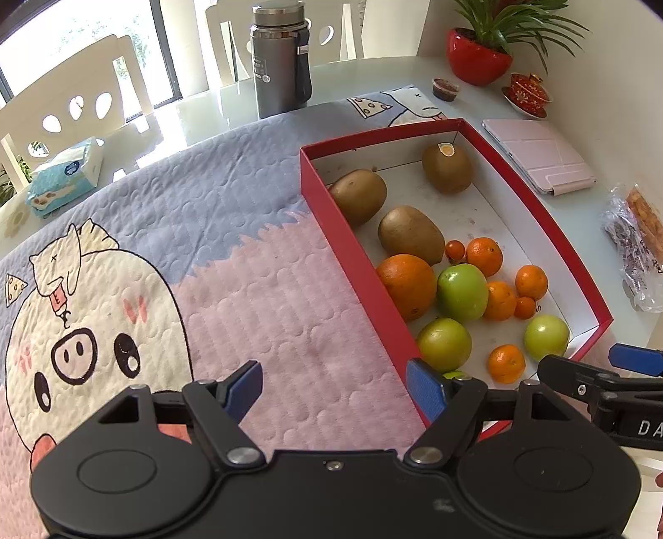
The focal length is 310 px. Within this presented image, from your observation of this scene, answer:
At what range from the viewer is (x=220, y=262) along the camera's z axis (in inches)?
11.86

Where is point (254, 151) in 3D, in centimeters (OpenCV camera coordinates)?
(-9.7, -15.0, 36.9)

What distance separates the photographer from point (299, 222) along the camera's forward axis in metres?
0.328

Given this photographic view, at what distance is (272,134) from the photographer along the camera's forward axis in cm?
38.1

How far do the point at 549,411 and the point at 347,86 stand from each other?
1.912 feet

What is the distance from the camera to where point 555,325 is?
24.1 centimetres

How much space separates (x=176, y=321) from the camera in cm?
26.9

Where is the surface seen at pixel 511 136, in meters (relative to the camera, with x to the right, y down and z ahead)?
(0.327, -0.250, 0.469)

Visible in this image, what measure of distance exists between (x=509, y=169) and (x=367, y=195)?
177 millimetres

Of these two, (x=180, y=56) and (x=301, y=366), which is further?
(x=180, y=56)

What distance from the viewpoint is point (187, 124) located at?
443mm

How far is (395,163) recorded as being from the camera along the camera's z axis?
371 mm

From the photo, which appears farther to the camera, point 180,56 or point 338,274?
point 180,56

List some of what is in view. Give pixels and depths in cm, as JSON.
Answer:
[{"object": "tall grey steel flask", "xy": [280, 59], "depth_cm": 34.3}]

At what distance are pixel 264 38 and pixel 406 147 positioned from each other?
0.775 feet

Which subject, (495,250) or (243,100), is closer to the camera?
(495,250)

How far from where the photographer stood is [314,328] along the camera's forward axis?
27.4 centimetres

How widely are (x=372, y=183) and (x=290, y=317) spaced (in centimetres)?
15.0
